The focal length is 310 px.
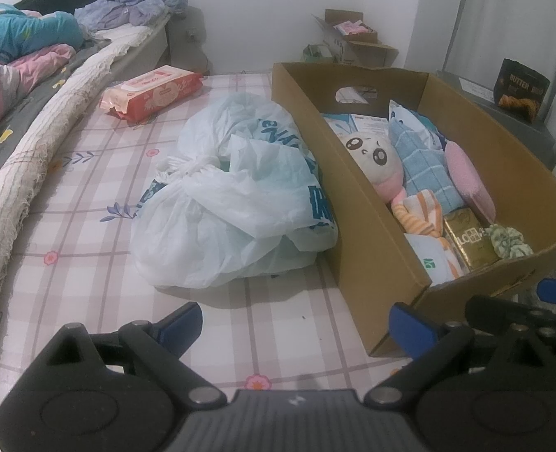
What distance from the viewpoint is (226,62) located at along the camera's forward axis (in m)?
1.869

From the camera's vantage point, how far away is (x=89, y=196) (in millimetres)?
369

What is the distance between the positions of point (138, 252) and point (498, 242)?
0.373 m

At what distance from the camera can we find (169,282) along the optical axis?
0.257 meters

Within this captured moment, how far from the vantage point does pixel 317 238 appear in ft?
0.849

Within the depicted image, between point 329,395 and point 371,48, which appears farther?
point 371,48

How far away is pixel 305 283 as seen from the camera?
0.294 metres

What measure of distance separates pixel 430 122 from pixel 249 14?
1743 mm

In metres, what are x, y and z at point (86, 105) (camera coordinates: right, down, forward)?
(-0.408, -0.256, 0.524)

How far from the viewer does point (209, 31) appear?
168.4 centimetres

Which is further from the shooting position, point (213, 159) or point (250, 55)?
point (250, 55)

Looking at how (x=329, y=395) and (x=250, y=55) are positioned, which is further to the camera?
(x=250, y=55)

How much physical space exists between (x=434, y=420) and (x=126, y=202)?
1.300 feet

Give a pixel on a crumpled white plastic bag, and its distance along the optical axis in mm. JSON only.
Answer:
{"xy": [227, 209], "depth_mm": 235}

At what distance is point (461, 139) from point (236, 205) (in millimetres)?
363

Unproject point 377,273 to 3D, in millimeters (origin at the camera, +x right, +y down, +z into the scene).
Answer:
(70, 33, 207)

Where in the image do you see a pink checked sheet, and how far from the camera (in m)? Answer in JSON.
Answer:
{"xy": [87, 250], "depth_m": 0.309}

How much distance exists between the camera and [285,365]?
0.785 feet

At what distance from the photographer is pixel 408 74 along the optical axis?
445 mm
